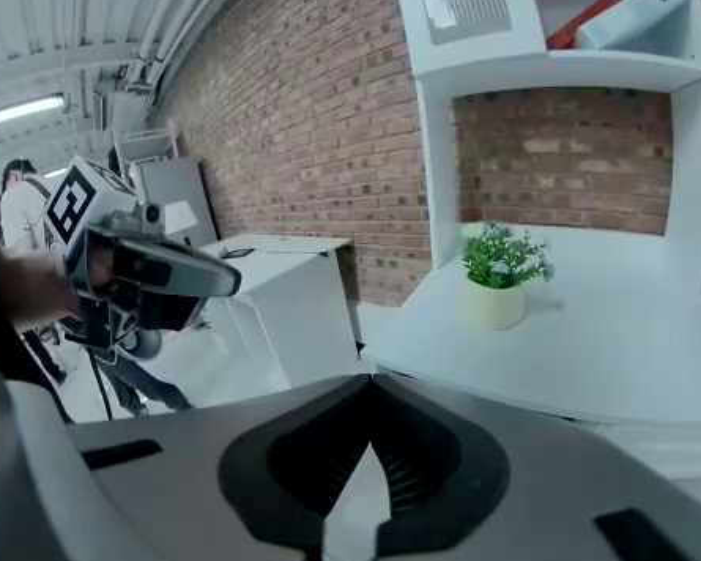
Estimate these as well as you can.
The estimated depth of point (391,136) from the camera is 83.4cm.
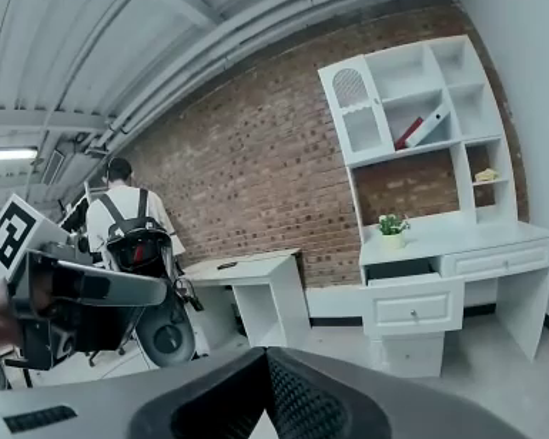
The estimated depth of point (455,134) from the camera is 102.5cm.
